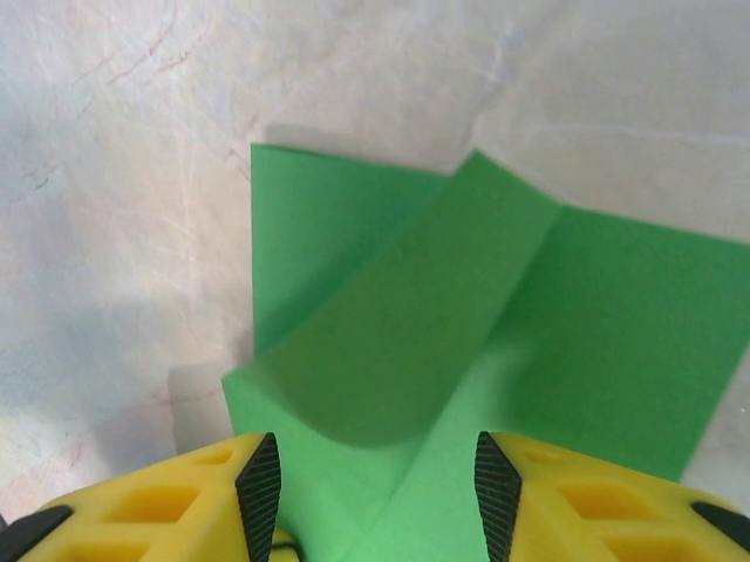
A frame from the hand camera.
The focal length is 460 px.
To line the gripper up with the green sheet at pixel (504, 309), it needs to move 22 millimeters to the right.
